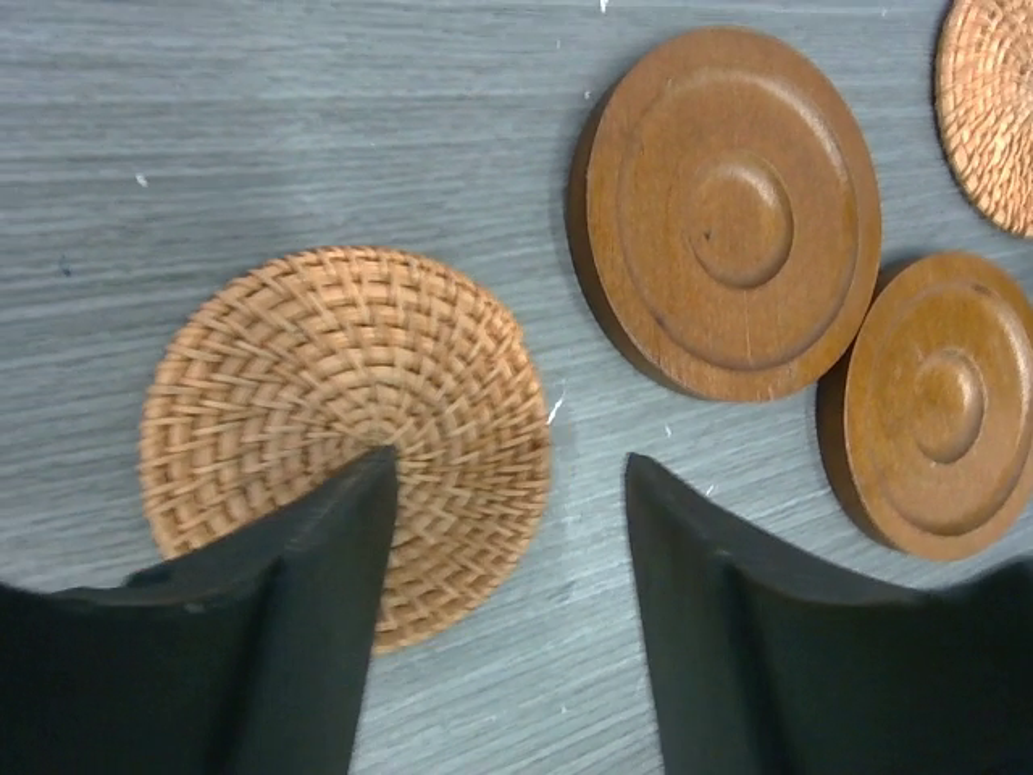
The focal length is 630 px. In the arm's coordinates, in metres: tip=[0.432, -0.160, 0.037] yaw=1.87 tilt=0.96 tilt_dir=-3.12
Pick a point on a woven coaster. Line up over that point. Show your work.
Woven coaster: pixel (346, 430)
Spot straight below the gripper: (490, 458)
Error right in the image: about -0.036 m
Error up in the image: about 0.007 m
Image right, in the arm's axes = (cos(yaw), sin(yaw)) = (cos(1.87), sin(1.87)) = (-0.295, 0.956)
Image up, in the arm's axes = (-sin(yaw), cos(yaw)) = (-0.956, -0.295)
Move = error right * image right + error up * image up = -0.036 * (-0.295, 0.956) + 0.007 * (-0.956, -0.295) = (0.004, -0.036) m
Target = tip + move = (0.432, -0.160) + (0.004, -0.036) = (0.436, -0.196) m
Length of the move = sqrt(0.004^2 + (-0.036)^2) = 0.036 m
Already lined up (within 0.02 m)? 0.036 >= 0.02, so no
